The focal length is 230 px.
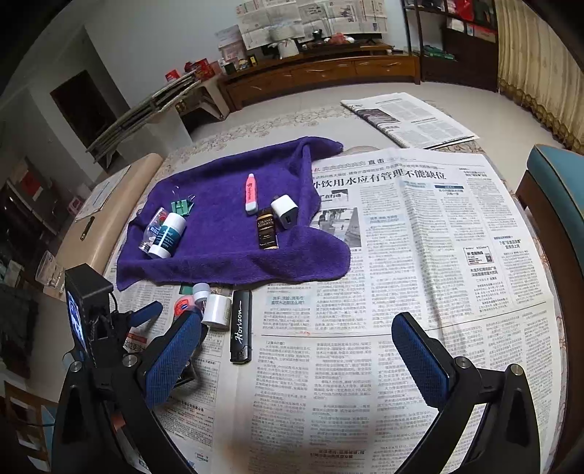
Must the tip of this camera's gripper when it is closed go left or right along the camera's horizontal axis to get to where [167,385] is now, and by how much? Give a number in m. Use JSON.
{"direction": "left", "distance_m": 0.052}

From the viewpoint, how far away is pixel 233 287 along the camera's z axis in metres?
0.25

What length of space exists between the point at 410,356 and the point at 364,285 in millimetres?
133

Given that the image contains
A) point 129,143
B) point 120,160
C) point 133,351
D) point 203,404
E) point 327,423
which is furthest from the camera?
point 120,160

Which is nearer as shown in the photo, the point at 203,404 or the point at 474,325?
the point at 474,325

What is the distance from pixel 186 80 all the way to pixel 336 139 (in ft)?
5.31

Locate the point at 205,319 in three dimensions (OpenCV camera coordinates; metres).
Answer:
(-0.094, 0.073, 0.211)

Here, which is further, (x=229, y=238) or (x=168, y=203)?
(x=168, y=203)

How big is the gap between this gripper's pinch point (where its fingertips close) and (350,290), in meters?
0.10

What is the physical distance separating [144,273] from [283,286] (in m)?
0.22

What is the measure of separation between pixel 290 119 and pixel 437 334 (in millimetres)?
509

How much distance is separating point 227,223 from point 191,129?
7.358ft

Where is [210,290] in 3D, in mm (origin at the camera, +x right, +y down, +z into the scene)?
(-102, 49, 251)

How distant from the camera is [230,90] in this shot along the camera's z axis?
1628mm

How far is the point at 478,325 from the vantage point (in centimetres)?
15.4

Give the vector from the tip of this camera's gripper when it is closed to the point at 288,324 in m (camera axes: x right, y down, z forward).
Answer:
(-0.009, 0.038, 0.085)

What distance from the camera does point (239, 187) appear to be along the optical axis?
1.143 feet

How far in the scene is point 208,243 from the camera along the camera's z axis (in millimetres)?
299

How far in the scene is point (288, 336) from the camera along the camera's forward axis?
0.681ft

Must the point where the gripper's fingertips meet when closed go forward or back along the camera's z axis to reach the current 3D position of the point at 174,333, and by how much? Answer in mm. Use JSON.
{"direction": "back", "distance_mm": 47}

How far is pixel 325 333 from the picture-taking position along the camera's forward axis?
20.0 cm

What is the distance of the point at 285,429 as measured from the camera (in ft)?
0.51

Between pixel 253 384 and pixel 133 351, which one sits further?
pixel 133 351

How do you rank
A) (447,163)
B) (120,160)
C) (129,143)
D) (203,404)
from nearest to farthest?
(203,404) < (447,163) < (129,143) < (120,160)

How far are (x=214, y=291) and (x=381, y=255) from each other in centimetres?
19.8

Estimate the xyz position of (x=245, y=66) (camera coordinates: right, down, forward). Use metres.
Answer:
(-0.462, -1.644, 1.493)

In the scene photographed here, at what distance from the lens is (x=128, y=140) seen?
3.720ft
